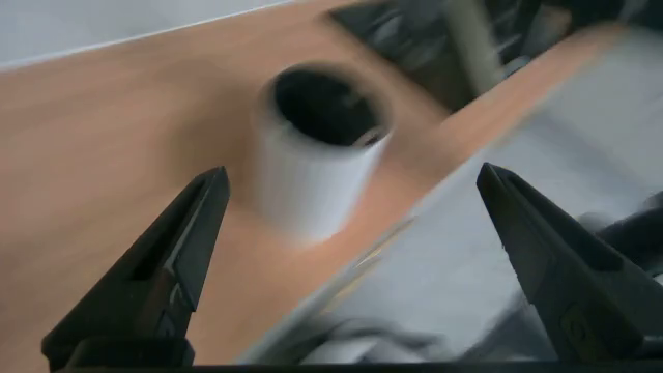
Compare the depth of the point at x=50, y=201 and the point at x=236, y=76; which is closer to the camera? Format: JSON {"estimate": "point at x=50, y=201"}
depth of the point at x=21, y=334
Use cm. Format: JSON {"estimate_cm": 34.7}
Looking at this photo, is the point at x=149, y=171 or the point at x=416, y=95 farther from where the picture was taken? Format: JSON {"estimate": "point at x=416, y=95"}
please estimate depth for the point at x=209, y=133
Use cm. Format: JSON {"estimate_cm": 57.6}
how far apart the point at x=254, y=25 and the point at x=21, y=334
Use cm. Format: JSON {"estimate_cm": 72.6}
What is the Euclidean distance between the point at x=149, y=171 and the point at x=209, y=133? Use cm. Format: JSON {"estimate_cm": 12.0}
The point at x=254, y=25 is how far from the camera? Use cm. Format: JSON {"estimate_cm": 80.1}
